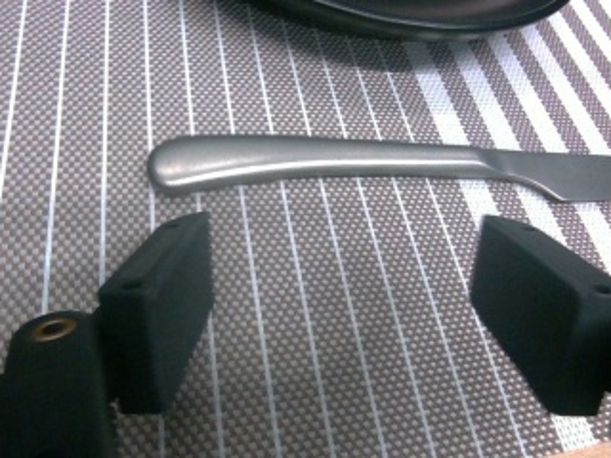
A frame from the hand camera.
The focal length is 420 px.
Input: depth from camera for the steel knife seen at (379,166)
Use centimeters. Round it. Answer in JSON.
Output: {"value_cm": 14}
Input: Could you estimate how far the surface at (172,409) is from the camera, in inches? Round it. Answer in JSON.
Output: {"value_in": 4}
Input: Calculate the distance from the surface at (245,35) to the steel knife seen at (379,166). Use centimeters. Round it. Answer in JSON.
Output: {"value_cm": 7}
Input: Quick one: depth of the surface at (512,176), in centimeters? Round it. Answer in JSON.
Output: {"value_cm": 15}
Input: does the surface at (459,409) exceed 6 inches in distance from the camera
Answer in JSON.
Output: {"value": false}
